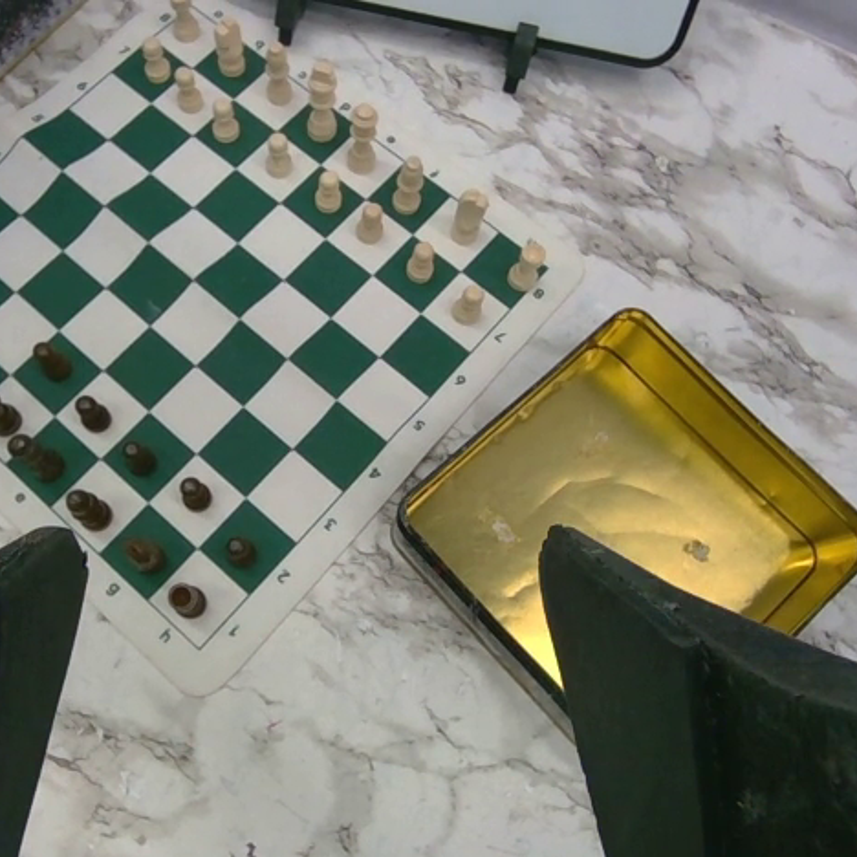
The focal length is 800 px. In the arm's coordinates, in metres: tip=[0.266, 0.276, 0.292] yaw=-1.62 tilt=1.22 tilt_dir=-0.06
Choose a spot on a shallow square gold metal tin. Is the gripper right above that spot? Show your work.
Shallow square gold metal tin: pixel (625, 453)
Where the gripper would land: (317, 663)
Gap right in the image ≈ 0.171 m
Gap up in the image ≈ 0.111 m
Image right, in the arm's axes = (cos(yaw), sin(yaw)) = (cos(-1.62), sin(-1.62)) = (-0.049, -0.999)
Image up, in the arm's axes = (-sin(yaw), cos(yaw)) = (0.999, -0.049)
Move = gap right * image right + gap up * image up = 0.171 * (-0.049, -0.999) + 0.111 * (0.999, -0.049) = (0.103, -0.176) m
Goal = tip + move = (0.266, 0.276) + (0.103, -0.176) = (0.369, 0.100) m
Distance to move = sqrt(0.103^2 + (-0.176)^2) = 0.204 m
Lined up (within 0.02 m)? 0.204 >= 0.02, so no
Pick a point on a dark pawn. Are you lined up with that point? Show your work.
Dark pawn: pixel (43, 462)
Where the gripper would land: (317, 663)
Gap right in the image ≈ -0.145 m
Gap up in the image ≈ 0.103 m
Image right, in the arm's axes = (cos(yaw), sin(yaw)) = (cos(-1.62), sin(-1.62)) = (-0.049, -0.999)
Image up, in the arm's axes = (-sin(yaw), cos(yaw)) = (0.999, -0.049)
Move = gap right * image right + gap up * image up = -0.145 * (-0.049, -0.999) + 0.103 * (0.999, -0.049) = (0.110, 0.140) m
Goal = tip + move = (0.266, 0.276) + (0.110, 0.140) = (0.376, 0.416) m
Distance to move = sqrt(0.110^2 + 0.140^2) = 0.178 m
Lined up (within 0.02 m)? 0.178 >= 0.02, so no
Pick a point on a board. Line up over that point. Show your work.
Board: pixel (112, 238)
Where the gripper would land: (317, 663)
Gap right in the image ≈ -0.121 m
Gap up in the image ≈ 0.244 m
Image right, in the arm's axes = (cos(yaw), sin(yaw)) = (cos(-1.62), sin(-1.62)) = (-0.049, -0.999)
Image up, in the arm's axes = (-sin(yaw), cos(yaw)) = (0.999, -0.049)
Move = gap right * image right + gap up * image up = -0.121 * (-0.049, -0.999) + 0.244 * (0.999, -0.049) = (0.250, 0.109) m
Goal = tip + move = (0.266, 0.276) + (0.250, 0.109) = (0.516, 0.385) m
Distance to move = sqrt(0.250^2 + 0.109^2) = 0.273 m
Already lined up (within 0.02 m)? 0.273 >= 0.02, so no
